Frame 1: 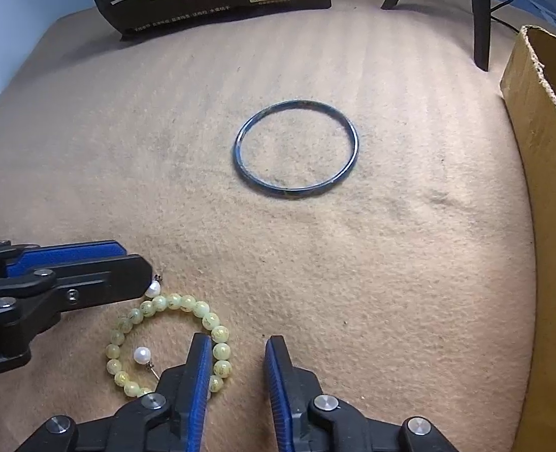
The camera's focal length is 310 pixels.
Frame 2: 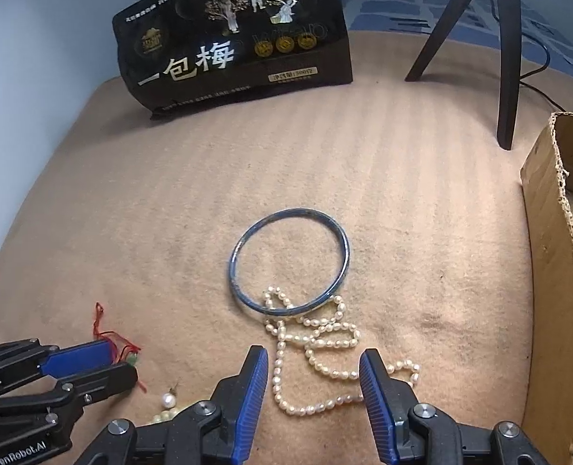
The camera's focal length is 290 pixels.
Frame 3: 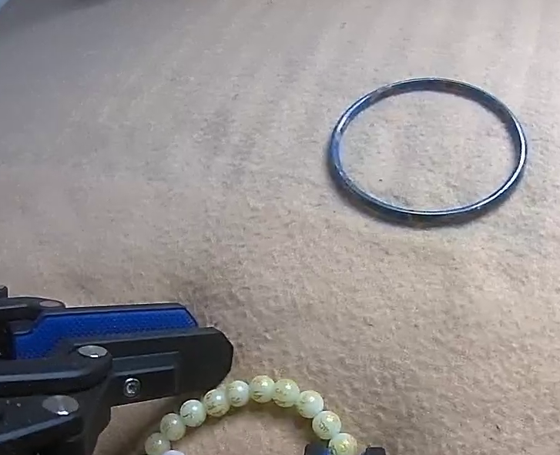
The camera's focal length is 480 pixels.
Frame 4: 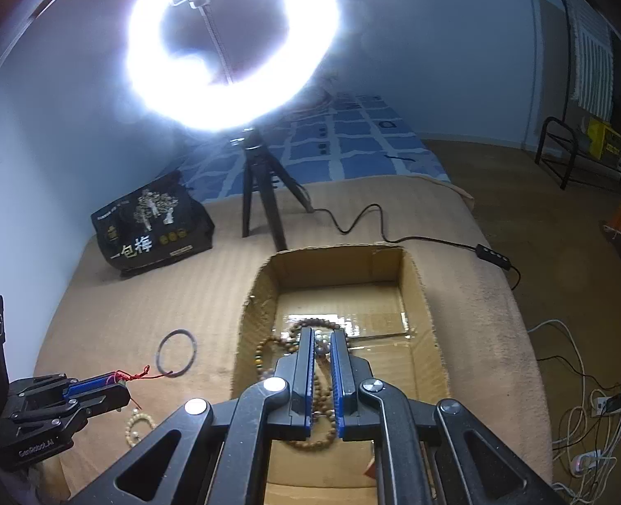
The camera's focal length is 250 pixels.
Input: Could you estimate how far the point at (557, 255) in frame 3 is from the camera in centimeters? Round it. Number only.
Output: 13
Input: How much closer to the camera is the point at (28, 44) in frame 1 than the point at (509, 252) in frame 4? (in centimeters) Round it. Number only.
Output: 35
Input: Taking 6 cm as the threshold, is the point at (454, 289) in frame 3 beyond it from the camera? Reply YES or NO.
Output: YES.
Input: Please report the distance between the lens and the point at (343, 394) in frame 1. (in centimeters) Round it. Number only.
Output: 11
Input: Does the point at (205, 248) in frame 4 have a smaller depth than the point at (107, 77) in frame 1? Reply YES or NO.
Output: NO.
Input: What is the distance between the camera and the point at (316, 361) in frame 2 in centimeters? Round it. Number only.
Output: 14
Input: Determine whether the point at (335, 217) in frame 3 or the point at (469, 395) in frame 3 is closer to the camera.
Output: point at (469, 395) in frame 3
